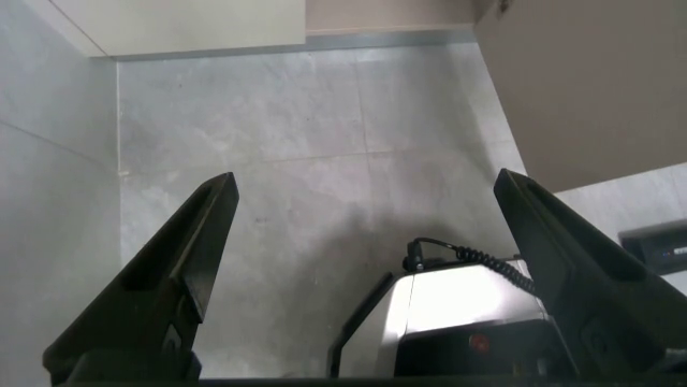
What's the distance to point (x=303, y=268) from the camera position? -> Roughly 76.1 cm
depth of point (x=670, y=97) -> Roughly 44.2 cm
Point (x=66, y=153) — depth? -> Roughly 58.7 cm
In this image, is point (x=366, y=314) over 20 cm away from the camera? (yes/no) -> Yes
